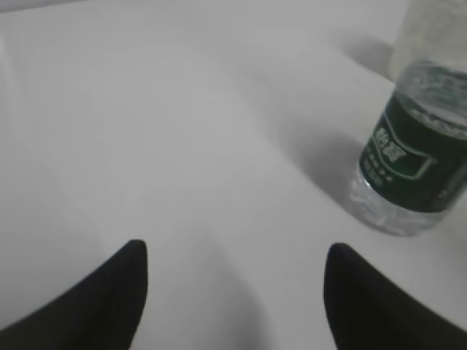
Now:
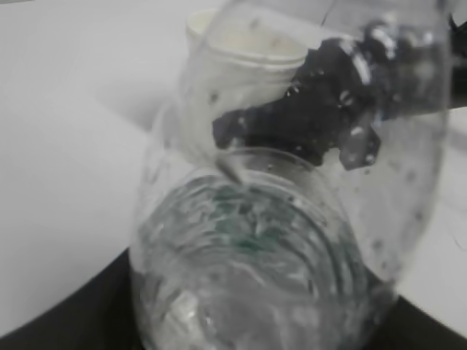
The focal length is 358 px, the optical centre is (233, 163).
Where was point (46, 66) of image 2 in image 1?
[275, 23]
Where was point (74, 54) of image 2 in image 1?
[292, 15]
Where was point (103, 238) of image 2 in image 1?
[327, 123]
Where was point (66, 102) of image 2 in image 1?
[292, 46]
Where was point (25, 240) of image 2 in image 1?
[284, 117]
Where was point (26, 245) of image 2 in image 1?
[285, 119]
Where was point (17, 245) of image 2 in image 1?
[280, 118]
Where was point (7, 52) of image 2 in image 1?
[249, 13]
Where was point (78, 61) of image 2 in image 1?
[295, 20]
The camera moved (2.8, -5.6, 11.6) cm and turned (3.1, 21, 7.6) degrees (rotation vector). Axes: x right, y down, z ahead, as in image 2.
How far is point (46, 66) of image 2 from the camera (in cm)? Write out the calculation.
Same point in image 1: (275, 23)
Lens distortion: small
Corrected for the turn = (275, 23) rotated by (-3.1, -21, -7.6) degrees = (124, 45)
Shift in x = 124 - 46 = 78 px
Pixels from centre = 124 - 233 = -109 px
Depth = (focal length * move right - pixels from centre * move ahead) / shift = (358 * 2.8 - (-109) * 11.6) / 78 = (1002.4 - (-1264.4)) / 78 = 2266.8 / 78 = 29.1 cm
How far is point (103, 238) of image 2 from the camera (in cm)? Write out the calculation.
Same point in image 1: (327, 123)
Lens distortion: small
Corrected for the turn = (327, 123) rotated by (-3.1, -21, -7.6) degrees = (189, 140)
Shift in y = 140 - 238 = -98 px
Pixels from centre = 140 - 163 = -23 px
Depth = (focal length * move down - pixels from centre * move ahead) / shift = (358 * (-5.6) - (-23) * 11.6) / (-98) = (-2004.8 - (-266.8)) / (-98) = -1738 / (-98) = 17.7 cm
